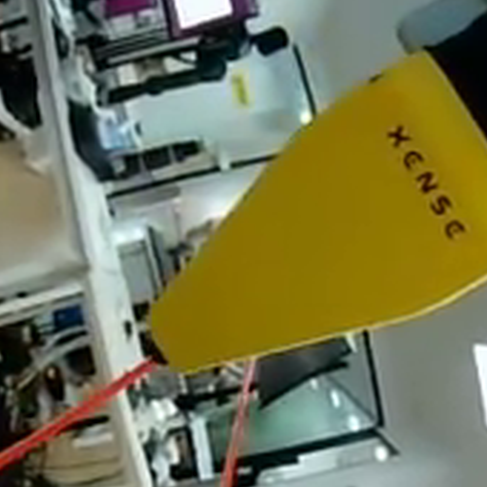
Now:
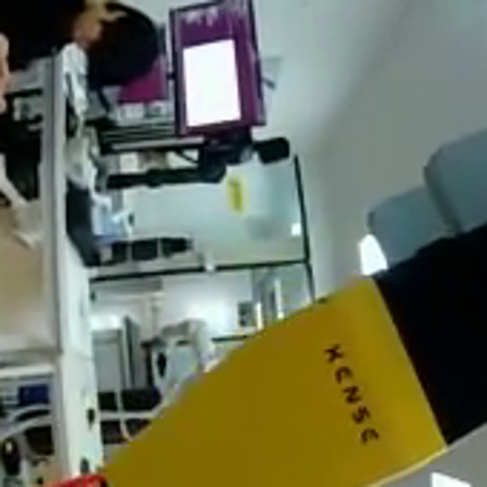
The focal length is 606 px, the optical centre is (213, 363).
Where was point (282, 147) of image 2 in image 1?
[279, 37]
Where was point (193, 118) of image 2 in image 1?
[185, 20]
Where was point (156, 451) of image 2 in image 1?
[206, 283]
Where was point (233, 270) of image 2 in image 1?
[249, 165]
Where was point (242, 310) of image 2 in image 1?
hidden
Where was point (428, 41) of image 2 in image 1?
out of view
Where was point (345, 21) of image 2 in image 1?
out of view
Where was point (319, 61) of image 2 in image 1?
out of view
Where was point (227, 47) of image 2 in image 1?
out of view
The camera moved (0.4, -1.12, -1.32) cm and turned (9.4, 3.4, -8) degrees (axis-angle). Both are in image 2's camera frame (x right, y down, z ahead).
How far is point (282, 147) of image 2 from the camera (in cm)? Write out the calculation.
Same point in image 1: (279, 37)
Lens distortion: too large to triangulate
Estimated depth ≈ 336.9 cm
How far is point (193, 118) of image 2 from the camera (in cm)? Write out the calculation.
Same point in image 1: (185, 20)
Lens distortion: too large to triangulate
Estimated depth ≈ 225.4 cm
